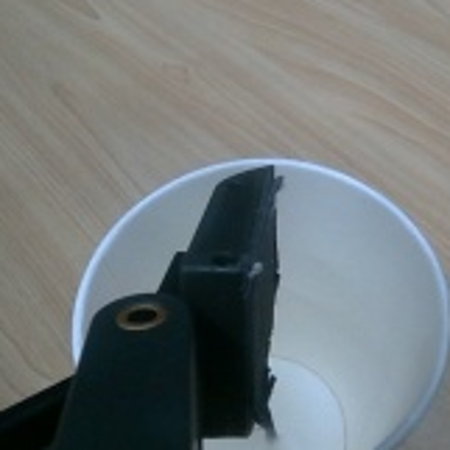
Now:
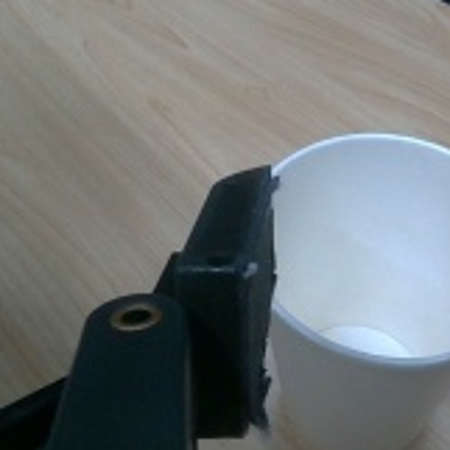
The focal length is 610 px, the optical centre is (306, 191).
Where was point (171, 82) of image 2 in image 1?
[78, 61]
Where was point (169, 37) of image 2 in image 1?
[78, 6]
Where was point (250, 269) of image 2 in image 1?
on the gripper
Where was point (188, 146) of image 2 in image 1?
[92, 139]
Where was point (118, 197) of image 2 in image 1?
[7, 204]
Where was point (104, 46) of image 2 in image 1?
[3, 18]
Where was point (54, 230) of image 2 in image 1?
out of view
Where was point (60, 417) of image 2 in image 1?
on the gripper
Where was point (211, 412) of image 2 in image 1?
on the gripper
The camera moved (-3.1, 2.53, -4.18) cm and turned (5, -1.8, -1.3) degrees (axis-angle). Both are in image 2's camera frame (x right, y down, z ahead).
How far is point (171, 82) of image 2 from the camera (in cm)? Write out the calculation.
Match in image 1: (78, 61)
Lens distortion: small
Corrected for the turn = (78, 61) rotated by (-5, 1.8, 1.3) degrees = (105, 112)
Shift in x = 105 - 171 = -66 px
Pixels from centre = 105 - 306 = -201 px
Depth = (focal length * move right - pixels from centre * move ahead) / shift = (610 * (-3.1) - (-201) * (-4.18)) / (-66) = (-1891 - 840.18) / (-66) = -2731.18 / (-66) = 41.4 cm
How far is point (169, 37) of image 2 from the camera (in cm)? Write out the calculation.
Match in image 1: (78, 6)
Lens distortion: small
Corrected for the turn = (78, 6) rotated by (-5, 1.8, 1.3) degrees = (108, 60)
Shift in x = 108 - 169 = -61 px
Pixels from centre = 108 - 306 = -198 px
Depth = (focal length * move right - pixels from centre * move ahead) / shift = (610 * (-3.1) - (-198) * (-4.18)) / (-61) = (-1891 - 827.64) / (-61) = -2718.64 / (-61) = 44.6 cm
